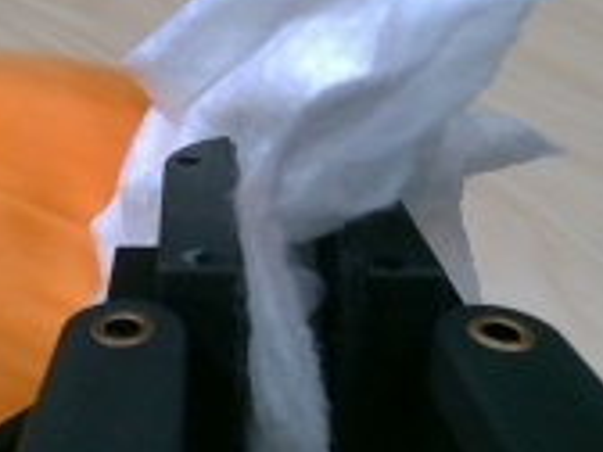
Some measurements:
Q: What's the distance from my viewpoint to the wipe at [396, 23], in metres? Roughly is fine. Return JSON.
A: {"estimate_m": 0.08}
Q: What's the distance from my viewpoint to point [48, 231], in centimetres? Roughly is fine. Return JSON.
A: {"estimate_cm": 10}
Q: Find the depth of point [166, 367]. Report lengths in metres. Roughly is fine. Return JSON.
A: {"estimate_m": 0.06}
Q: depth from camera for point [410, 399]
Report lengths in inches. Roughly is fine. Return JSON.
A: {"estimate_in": 3}
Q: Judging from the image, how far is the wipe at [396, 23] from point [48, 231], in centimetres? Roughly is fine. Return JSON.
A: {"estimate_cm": 5}
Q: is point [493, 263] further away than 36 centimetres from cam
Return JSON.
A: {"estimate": false}
